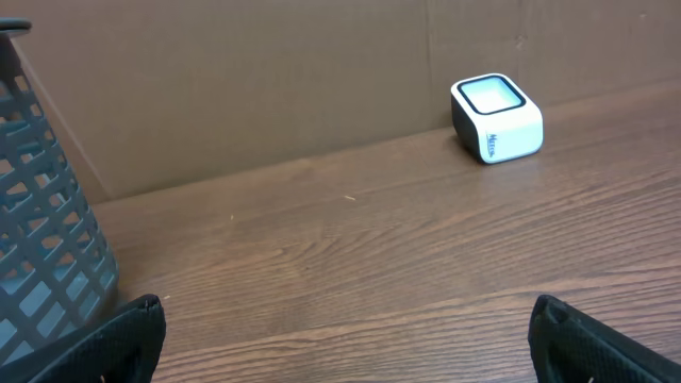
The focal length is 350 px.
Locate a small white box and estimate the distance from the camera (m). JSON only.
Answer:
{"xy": [497, 117], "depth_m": 0.455}

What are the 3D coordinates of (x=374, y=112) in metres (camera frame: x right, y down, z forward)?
(0.057, -0.144, 0.612)

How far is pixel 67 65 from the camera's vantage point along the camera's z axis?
567 millimetres

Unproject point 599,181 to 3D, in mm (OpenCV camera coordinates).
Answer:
(298, -14, 395)

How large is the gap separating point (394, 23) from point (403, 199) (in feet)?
0.950

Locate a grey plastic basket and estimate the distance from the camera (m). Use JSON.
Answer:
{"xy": [44, 234], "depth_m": 0.279}

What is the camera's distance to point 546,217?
0.361 metres

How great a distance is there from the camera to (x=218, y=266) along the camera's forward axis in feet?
1.341

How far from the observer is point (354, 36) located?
0.551 meters

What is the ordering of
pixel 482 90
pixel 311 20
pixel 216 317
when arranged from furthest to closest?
pixel 311 20 → pixel 482 90 → pixel 216 317

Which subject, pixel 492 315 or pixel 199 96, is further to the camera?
pixel 199 96

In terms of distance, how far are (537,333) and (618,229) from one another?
0.325 metres

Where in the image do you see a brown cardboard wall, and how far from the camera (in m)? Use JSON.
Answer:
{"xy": [266, 73], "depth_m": 0.579}

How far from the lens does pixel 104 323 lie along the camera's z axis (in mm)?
74

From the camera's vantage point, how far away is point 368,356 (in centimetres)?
26.9

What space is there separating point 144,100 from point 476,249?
23.03 inches

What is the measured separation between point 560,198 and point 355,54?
36.8 cm

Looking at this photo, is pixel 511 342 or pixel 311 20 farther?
pixel 311 20

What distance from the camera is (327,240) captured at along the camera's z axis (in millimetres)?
407

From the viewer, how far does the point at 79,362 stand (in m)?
0.065
